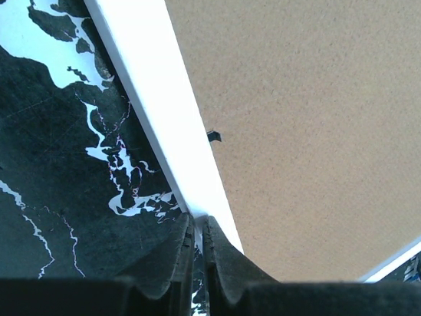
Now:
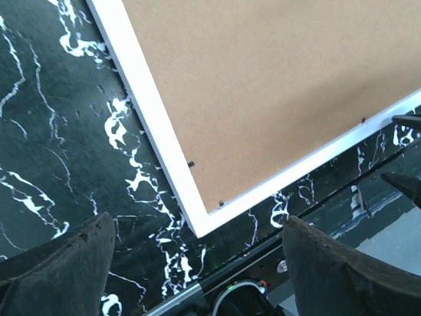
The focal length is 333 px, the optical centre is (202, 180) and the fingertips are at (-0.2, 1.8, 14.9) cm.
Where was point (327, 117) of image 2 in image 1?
[419, 217]
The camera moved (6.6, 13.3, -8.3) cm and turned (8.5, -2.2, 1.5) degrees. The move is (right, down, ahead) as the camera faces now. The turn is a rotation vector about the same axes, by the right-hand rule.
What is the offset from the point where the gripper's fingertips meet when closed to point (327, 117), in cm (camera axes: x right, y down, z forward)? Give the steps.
Match in image 1: (419, 217)
Lens distortion: small
Corrected for the turn = (419, 217) rotated by (-8.5, 2.2, -1.5) degrees = (446, 264)
Shift in y = 264 - 117 = 147 px
Pixels from centre = 264 - 180 = 84 px
Depth = (focal length * move down - pixels from centre * move ahead) / shift = (333 * 13.3 - 84 * (-8.3)) / 147 = (4428.9 - (-697.2)) / 147 = 5126.1 / 147 = 34.9 cm
Right of the camera = (x - centre x) * depth / focal length = (327 - 202) * 34.9 / 333 = 13.1 cm
Down from the camera = (y - centre y) * depth / focal length = (117 - 180) * 34.9 / 333 = -6.6 cm
From the fingertips = (right, down, depth) - fingertips = (13.1, -6.6, 34.9) - (-0.2, 1.8, 14.9) = (13.3, -8.4, 20.0) cm
Between the fingers? no
